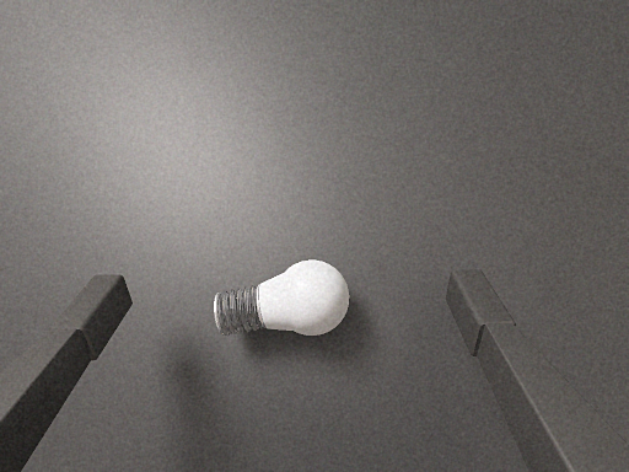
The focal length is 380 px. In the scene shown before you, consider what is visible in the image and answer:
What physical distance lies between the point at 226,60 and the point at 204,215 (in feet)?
0.23

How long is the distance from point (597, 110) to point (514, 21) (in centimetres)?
4.9

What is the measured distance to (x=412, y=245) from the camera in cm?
13.0

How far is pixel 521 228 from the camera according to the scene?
12.7cm

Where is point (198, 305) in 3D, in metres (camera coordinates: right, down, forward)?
(-0.040, 0.024, 0.131)

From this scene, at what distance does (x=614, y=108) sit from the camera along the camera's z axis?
0.448ft

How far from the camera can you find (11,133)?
0.535 ft

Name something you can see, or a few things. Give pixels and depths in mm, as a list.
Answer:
- bulb [286, 302]: 108 mm

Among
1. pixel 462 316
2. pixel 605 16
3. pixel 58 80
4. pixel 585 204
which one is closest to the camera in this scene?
pixel 462 316

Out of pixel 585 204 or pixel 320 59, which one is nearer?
pixel 585 204

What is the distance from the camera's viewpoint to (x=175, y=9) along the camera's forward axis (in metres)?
0.17

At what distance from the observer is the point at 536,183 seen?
0.13 m

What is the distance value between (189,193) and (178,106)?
41mm

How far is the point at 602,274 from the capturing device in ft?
0.39

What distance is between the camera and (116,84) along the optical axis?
0.17 metres

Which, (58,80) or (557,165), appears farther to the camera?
(58,80)

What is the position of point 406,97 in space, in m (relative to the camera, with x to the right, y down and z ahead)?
(0.035, -0.054, 0.147)

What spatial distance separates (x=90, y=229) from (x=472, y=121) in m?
0.15
